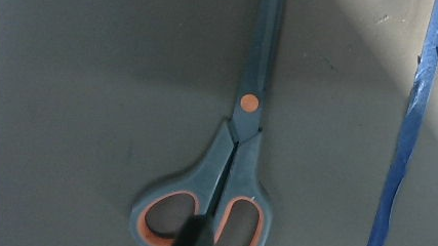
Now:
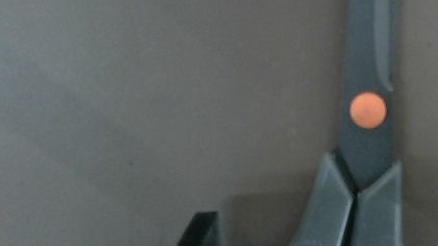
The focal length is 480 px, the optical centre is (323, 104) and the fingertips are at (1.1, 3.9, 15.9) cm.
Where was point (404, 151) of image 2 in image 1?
[266, 127]
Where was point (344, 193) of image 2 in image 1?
[230, 142]
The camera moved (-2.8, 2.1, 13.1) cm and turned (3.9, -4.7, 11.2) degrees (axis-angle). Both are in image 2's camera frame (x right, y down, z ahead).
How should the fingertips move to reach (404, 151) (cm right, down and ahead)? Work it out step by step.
Same point in image 1: (266, 127)
Lens distortion: small
Corrected for the turn = (266, 127) rotated by (-3.9, 4.7, -11.2) degrees = (314, 166)
Parallax in x = 314 - 404 = -90 px
Pixels from centre = 314 - 323 = -9 px
Depth = (focal length · move right - pixels from centre · move ahead) / parallax = (480 · (-2.8) - (-9) · 13.1) / (-90) = (-1344 - (-117.9)) / (-90) = -1226.1 / (-90) = 13.6 cm
Right of the camera = (x - centre x) · depth / focal length = (404 - 323) · 13.6 / 480 = 2.3 cm
Down from the camera = (y - centre y) · depth / focal length = (151 - 104) · 13.6 / 480 = 1.3 cm
Offset = (right, down, depth) - fingertips = (2.3, 1.3, 13.6) - (1.1, 3.9, 15.9) = (1.2, -2.6, -2.3) cm
If I closed now, would that point be between the fingertips? no
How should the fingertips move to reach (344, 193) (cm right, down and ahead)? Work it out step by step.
Same point in image 1: (230, 142)
Lens distortion: small
Corrected for the turn = (230, 142) rotated by (-3.9, 4.7, -11.2) degrees = (282, 188)
Parallax in x = 282 - 344 = -62 px
Pixels from centre = 282 - 323 = -41 px
Depth = (focal length · move right - pixels from centre · move ahead) / parallax = (480 · (-2.8) - (-41) · 13.1) / (-62) = (-1344 - (-537.1)) / (-62) = -806.9 / (-62) = 13.0 cm
Right of the camera = (x - centre x) · depth / focal length = (344 - 323) · 13.0 / 480 = 0.6 cm
Down from the camera = (y - centre y) · depth / focal length = (193 - 104) · 13.0 / 480 = 2.4 cm
Offset = (right, down, depth) - fingertips = (0.6, 2.4, 13.0) - (1.1, 3.9, 15.9) = (-0.5, -1.5, -2.9) cm
If I closed now, would that point be between the fingertips? no
